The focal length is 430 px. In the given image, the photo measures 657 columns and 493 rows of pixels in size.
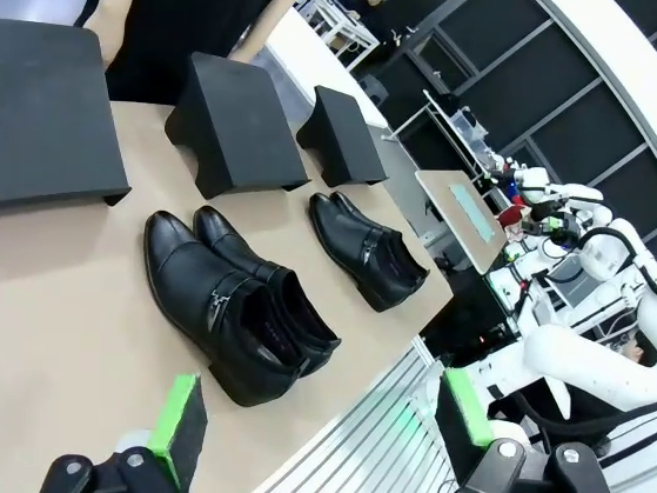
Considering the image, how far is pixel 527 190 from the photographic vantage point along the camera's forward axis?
1.982m

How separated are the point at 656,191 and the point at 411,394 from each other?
13.712 ft

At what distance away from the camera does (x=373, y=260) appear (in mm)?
783

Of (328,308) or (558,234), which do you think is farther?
(558,234)

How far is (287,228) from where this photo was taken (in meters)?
0.762

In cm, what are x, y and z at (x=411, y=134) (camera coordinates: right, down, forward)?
(100.7, -135.3, 497.5)

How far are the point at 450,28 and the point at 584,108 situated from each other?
1694 mm

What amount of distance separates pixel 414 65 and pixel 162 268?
4.818 metres

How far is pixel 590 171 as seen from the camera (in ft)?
12.778

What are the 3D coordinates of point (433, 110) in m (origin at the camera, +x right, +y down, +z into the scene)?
(1.202, -1.573, 4.644)

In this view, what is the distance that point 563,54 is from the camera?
11.999 ft

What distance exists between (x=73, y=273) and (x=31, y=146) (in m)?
0.145

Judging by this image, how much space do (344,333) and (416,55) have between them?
4.580 metres

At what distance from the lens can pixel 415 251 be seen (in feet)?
3.776

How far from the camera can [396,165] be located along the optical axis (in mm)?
4721

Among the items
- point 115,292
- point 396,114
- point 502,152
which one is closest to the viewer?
point 115,292

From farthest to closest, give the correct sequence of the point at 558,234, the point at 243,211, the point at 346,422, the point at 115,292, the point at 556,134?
the point at 556,134 → the point at 558,234 → the point at 346,422 → the point at 243,211 → the point at 115,292

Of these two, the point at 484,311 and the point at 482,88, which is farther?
the point at 482,88

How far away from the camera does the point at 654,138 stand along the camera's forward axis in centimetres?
320.6

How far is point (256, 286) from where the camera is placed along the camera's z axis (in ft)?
1.529

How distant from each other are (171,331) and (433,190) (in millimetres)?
1853

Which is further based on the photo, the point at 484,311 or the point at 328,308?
the point at 484,311

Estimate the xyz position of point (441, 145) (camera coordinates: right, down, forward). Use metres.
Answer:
(1.333, -1.201, 4.837)
